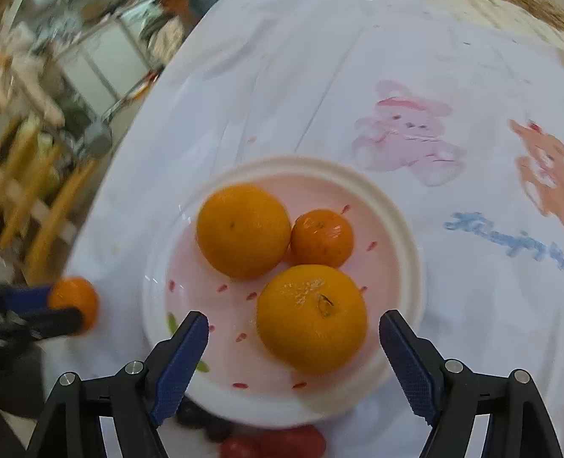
Identify whichever of the plate at <393, 217> and the orange at <311, 318> lies farther from the camera.
the plate
What distance is the surface at <333, 365> from the camera at? A rough figure will do. Spell it out.
twelve centimetres
Of the surface at <370, 132> and the surface at <196, 385>, which has the smaller depth?
the surface at <196, 385>
What is the depth value of the surface at <110, 197>? A rough figure will do. Spell it out.
twenty-five centimetres
Which of the surface at <123, 353> and the surface at <164, 347> is at the greater distance from the camera?
the surface at <123, 353>
What's the range from the camera to the surface at <389, 191>? A rough figure will do. Spell it out.
nineteen centimetres
